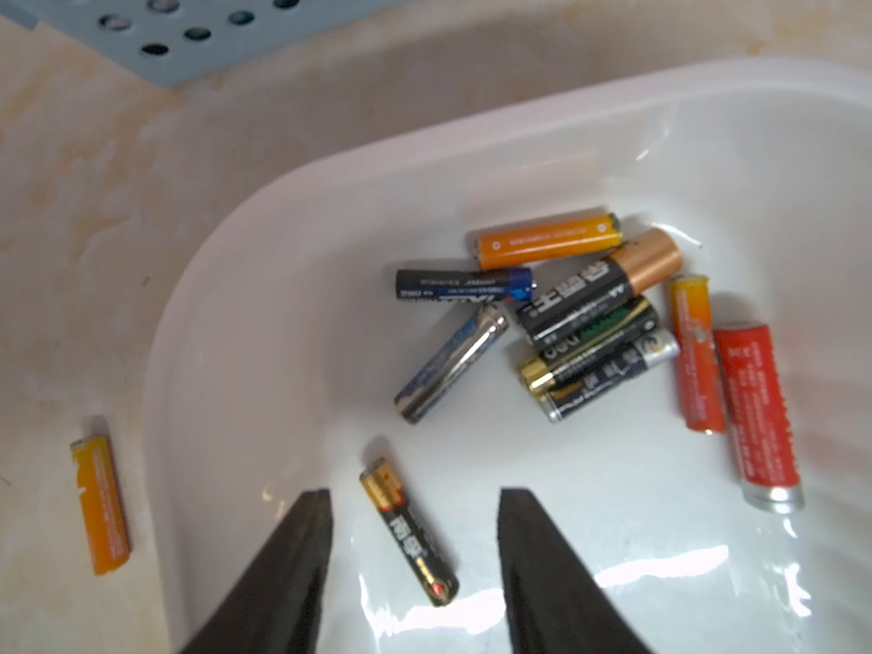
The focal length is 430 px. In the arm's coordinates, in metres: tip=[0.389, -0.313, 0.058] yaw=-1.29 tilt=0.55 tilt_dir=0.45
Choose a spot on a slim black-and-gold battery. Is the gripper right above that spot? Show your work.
Slim black-and-gold battery: pixel (377, 477)
Spot straight below the gripper: (426, 443)
Gap right in the picture ≈ -0.016 m
Gap up in the picture ≈ -0.010 m
Picture right, in the arm's axes = (cos(yaw), sin(yaw)) = (cos(-1.29), sin(-1.29)) = (0.277, -0.961)
Picture up, in the arm's axes = (-sin(yaw), cos(yaw)) = (0.961, 0.277)
Move = gap right × picture right + gap up × picture up = -0.016 × (0.277, -0.961) + (-0.010) × (0.961, 0.277) = (-0.014, 0.013) m
Target = tip + move = (0.389, -0.313) + (-0.014, 0.013) = (0.375, -0.300) m
Distance to move = √((-0.014)² + 0.013²) = 0.019 m
Lined up (within 0.02 m)? 0.019 < 0.02, so yes
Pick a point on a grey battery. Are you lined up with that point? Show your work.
Grey battery: pixel (656, 348)
Spot straight below the gripper: (426, 443)
Gap right in the picture ≈ 0.070 m
Gap up in the picture ≈ 0.031 m
Picture right, in the arm's axes = (cos(yaw), sin(yaw)) = (cos(-1.29), sin(-1.29)) = (0.277, -0.961)
Picture up, in the arm's axes = (-sin(yaw), cos(yaw)) = (0.961, 0.277)
Move = gap right × picture right + gap up × picture up = 0.070 × (0.277, -0.961) + 0.031 × (0.961, 0.277) = (0.049, -0.059) m
Target = tip + move = (0.389, -0.313) + (0.049, -0.059) = (0.438, -0.372) m
Distance to move = √(0.049² + (-0.059)²) = 0.077 m
Lined up (within 0.02 m)? 0.077 ≥ 0.02, so no
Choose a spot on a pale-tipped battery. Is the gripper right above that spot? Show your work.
Pale-tipped battery: pixel (475, 337)
Spot straight below the gripper: (426, 443)
Gap right in the picture ≈ 0.016 m
Gap up in the picture ≈ 0.033 m
Picture right, in the arm's axes = (cos(yaw), sin(yaw)) = (cos(-1.29), sin(-1.29)) = (0.277, -0.961)
Picture up, in the arm's axes = (-sin(yaw), cos(yaw)) = (0.961, 0.277)
Move = gap right × picture right + gap up × picture up = 0.016 × (0.277, -0.961) + 0.033 × (0.961, 0.277) = (0.036, -0.006) m
Target = tip + move = (0.389, -0.313) + (0.036, -0.006) = (0.425, -0.319) m
Distance to move = √(0.036² + (-0.006)²) = 0.036 m
Lined up (within 0.02 m)? 0.036 ≥ 0.02, so no
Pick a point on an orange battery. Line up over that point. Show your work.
Orange battery: pixel (90, 451)
Spot straight below the gripper: (426, 443)
Gap right in the picture ≈ -0.117 m
Gap up in the picture ≈ -0.005 m
Picture right, in the arm's axes = (cos(yaw), sin(yaw)) = (cos(-1.29), sin(-1.29)) = (0.277, -0.961)
Picture up, in the arm's axes = (-sin(yaw), cos(yaw)) = (0.961, 0.277)
Move = gap right × picture right + gap up × picture up = -0.117 × (0.277, -0.961) + (-0.005) × (0.961, 0.277) = (-0.037, 0.111) m
Target = tip + move = (0.389, -0.313) + (-0.037, 0.111) = (0.352, -0.202) m
Distance to move = √((-0.037)² + 0.111²) = 0.117 m
Already lined up (within 0.02 m)? 0.117 ≥ 0.02, so no
